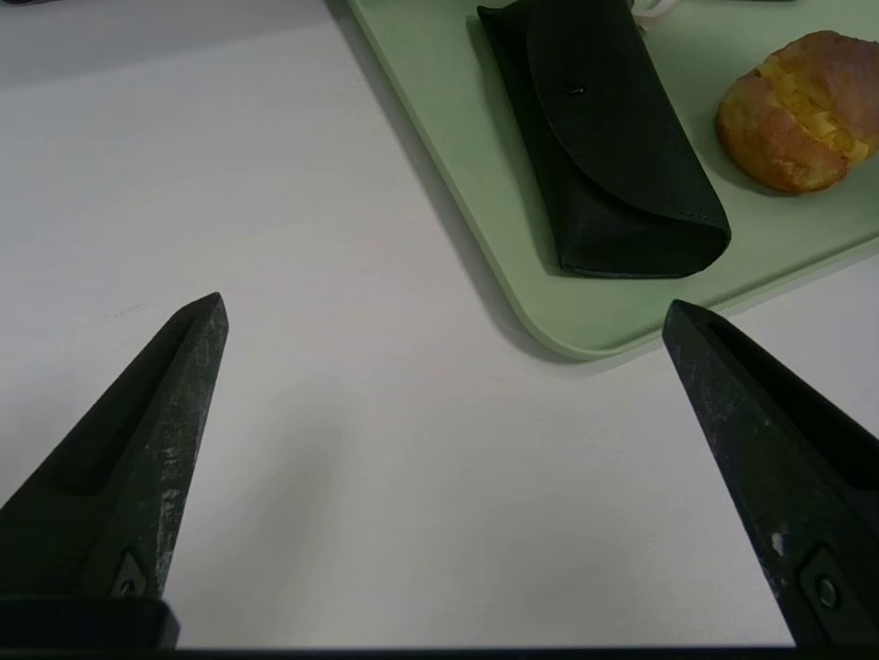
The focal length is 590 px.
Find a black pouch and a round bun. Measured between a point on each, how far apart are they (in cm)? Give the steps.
Black pouch: at (632, 203), depth ≈ 24.7 cm
Round bun: at (807, 111), depth ≈ 27.5 cm
Difference in the image plane ≈ 10.7 cm
Depth difference = 27.5 - 24.7 = 2.8 cm
Straight-line distance = √(difference in the image plane² + depth difference²) = √(10.7² + 2.8²) = 11.1 cm
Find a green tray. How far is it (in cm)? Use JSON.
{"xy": [591, 317], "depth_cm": 26.2}
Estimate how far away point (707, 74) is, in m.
0.34
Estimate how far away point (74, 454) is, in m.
0.08
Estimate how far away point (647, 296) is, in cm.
27.1
